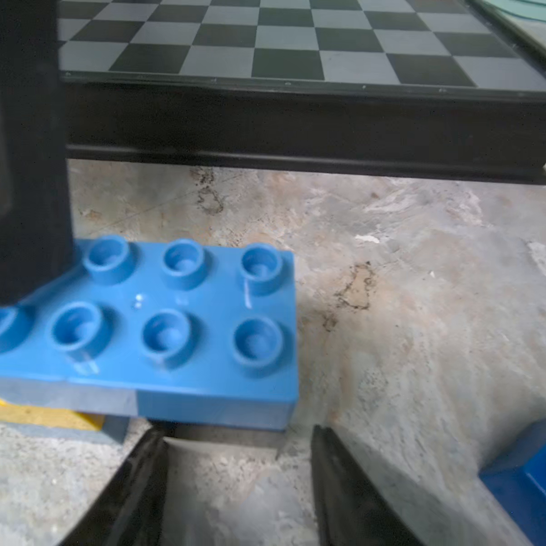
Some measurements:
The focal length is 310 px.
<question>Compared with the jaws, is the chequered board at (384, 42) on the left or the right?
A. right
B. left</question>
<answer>A.</answer>
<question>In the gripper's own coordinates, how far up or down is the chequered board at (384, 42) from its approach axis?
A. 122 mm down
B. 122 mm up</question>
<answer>B.</answer>
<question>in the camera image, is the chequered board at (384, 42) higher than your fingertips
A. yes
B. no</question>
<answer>A.</answer>
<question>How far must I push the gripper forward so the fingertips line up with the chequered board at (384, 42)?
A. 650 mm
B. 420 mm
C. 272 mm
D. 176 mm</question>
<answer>D.</answer>
